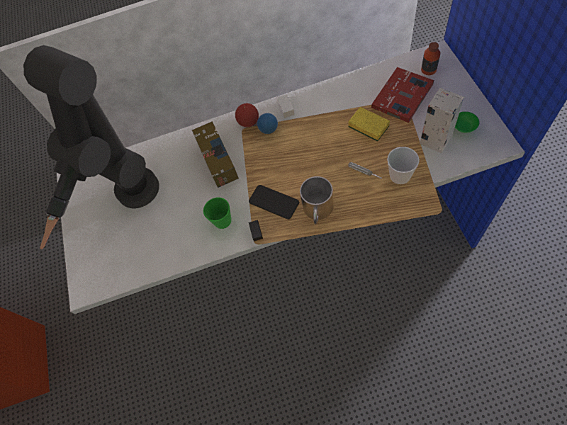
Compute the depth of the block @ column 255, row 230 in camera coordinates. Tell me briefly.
Roughly 1.34 m from the viewpoint.
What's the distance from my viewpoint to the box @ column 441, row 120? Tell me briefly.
1.29 m or so.
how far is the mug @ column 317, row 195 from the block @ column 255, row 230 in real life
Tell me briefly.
0.21 m or so.
